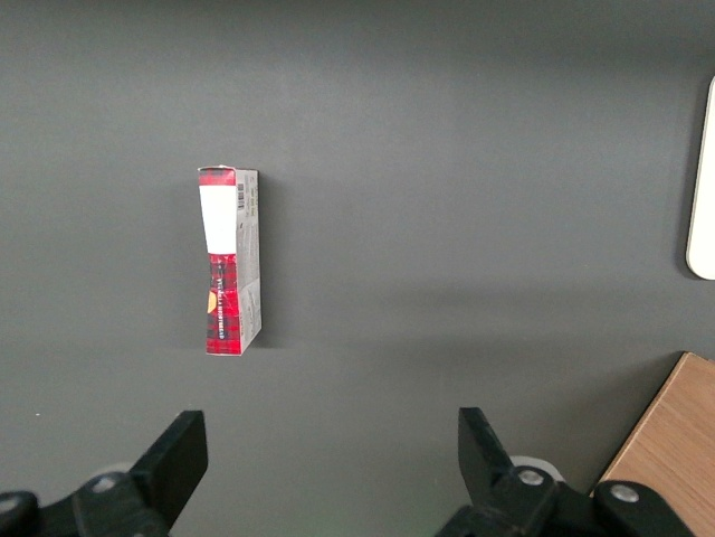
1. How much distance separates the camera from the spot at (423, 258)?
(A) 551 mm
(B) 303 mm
(A) 551 mm
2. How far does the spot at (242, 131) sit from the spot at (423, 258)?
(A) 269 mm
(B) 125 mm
(A) 269 mm
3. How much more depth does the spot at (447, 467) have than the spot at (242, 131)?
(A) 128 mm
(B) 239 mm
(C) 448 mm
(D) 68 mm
(A) 128 mm
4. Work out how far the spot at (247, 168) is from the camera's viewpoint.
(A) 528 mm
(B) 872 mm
(A) 528 mm
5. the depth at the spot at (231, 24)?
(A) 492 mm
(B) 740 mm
(A) 492 mm
